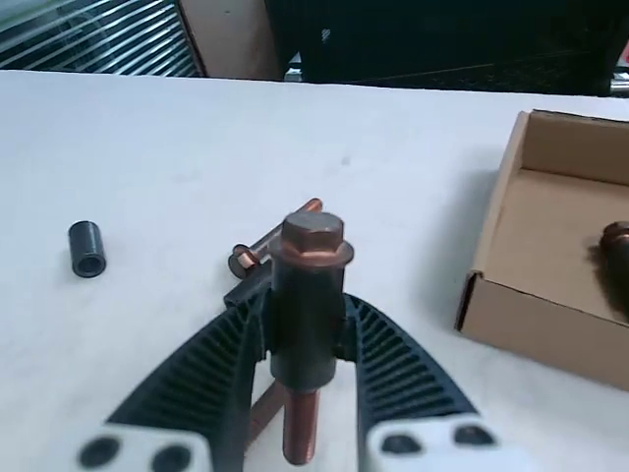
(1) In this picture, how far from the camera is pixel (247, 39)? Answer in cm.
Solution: 124.5
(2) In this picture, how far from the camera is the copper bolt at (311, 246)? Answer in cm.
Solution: 11.6
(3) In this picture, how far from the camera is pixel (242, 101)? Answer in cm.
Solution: 45.1
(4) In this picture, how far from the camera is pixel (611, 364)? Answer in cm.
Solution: 18.1
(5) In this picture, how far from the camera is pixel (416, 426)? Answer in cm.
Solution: 8.0
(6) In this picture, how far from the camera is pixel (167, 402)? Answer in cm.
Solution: 8.7
